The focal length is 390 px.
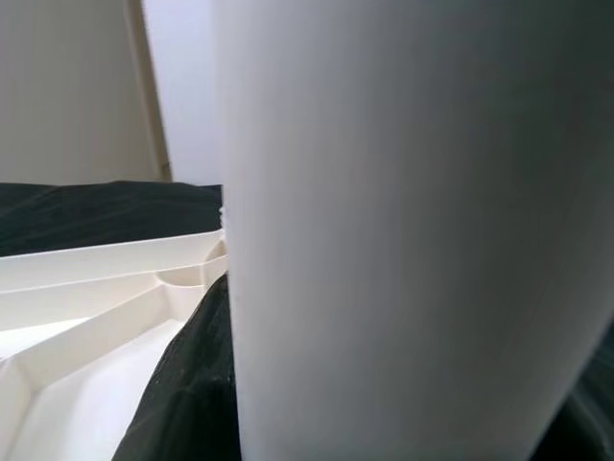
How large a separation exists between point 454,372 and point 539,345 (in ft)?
0.046

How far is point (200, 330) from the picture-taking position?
2.72 inches

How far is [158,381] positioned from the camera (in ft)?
0.207

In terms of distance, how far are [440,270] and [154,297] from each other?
0.823 ft

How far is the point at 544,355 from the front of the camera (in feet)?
0.204

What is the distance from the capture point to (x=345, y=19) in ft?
0.155

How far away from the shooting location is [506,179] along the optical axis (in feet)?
0.167

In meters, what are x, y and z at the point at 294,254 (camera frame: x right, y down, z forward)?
(-0.002, 0.004, 0.061)

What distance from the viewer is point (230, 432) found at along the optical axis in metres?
0.064

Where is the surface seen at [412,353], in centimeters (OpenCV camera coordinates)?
(1.6, 2.0, 6.1)

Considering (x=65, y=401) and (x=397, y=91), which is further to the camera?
(x=65, y=401)

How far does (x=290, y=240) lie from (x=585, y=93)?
0.142ft

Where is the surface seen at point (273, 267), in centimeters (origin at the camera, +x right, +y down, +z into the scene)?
(-0.5, 0.7, 6.3)

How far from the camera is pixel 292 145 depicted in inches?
2.18

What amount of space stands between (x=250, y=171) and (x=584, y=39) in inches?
1.82

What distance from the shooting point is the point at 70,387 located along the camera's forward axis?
0.773 ft

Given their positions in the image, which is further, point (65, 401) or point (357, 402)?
point (65, 401)

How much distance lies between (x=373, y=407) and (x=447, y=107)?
0.162 ft

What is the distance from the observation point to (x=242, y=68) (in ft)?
0.187

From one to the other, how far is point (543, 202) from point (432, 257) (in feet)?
0.054
